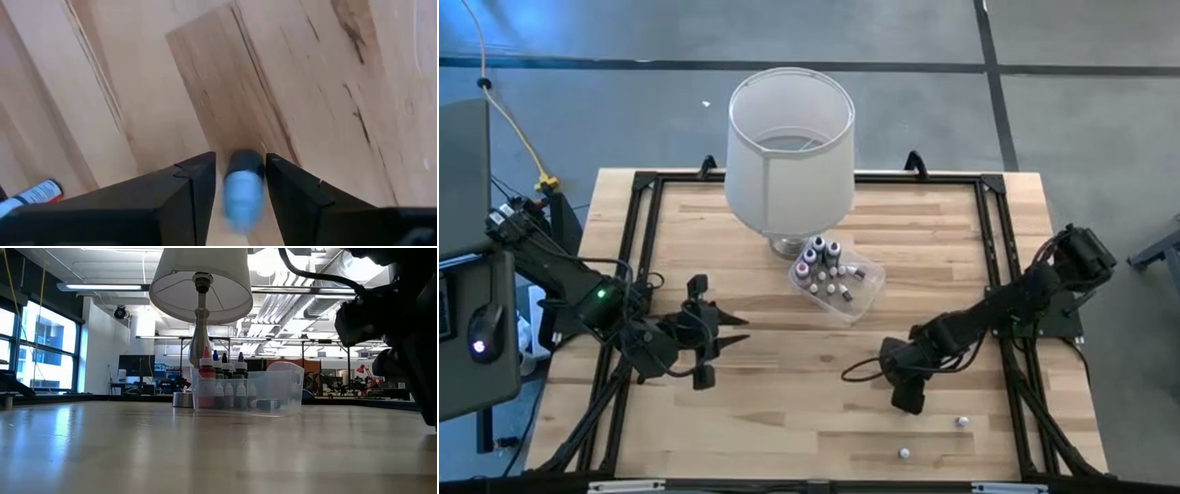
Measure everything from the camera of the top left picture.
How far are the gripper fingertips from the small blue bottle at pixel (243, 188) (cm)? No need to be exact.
2 centimeters
